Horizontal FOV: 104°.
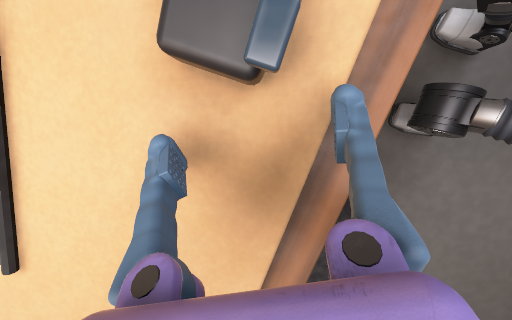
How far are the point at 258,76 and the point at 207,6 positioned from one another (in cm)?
4.4

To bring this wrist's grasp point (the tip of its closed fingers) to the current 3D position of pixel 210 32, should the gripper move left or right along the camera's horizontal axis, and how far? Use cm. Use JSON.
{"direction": "left", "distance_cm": 2.2}

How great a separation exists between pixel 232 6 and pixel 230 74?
33mm

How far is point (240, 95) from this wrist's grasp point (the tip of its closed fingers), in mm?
32

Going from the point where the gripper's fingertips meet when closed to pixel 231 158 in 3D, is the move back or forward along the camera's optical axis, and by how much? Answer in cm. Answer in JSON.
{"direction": "forward", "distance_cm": 2.7}

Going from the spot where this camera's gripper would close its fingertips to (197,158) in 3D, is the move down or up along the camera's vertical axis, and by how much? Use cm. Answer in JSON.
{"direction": "down", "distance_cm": 1.9}

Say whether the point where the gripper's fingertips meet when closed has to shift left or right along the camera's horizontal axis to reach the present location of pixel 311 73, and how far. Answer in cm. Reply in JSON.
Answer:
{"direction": "right", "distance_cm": 4.2}

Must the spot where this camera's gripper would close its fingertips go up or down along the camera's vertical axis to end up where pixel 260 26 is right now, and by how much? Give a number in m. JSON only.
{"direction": "up", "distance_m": 0.045}

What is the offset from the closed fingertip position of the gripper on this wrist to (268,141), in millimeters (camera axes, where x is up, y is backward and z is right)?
(-6, -21, 13)

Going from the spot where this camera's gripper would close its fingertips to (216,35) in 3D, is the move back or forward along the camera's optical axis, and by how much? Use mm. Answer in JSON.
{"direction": "back", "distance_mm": 24}

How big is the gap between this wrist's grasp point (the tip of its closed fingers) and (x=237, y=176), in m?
0.047

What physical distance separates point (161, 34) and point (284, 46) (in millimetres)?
70

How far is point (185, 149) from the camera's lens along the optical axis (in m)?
0.163

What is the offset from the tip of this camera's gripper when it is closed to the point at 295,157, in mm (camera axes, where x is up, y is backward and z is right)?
(-19, -22, 34)

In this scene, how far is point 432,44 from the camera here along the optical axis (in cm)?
76.6

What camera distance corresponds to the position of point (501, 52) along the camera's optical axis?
752 mm

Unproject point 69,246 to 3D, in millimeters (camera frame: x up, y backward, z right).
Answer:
(-83, -195, -179)

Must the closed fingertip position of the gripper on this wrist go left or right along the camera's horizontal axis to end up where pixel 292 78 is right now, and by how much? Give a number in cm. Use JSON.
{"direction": "right", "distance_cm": 2.9}

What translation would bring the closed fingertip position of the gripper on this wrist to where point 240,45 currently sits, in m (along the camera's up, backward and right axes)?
(0.042, 0.023, -0.005)

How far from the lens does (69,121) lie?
16.6 centimetres
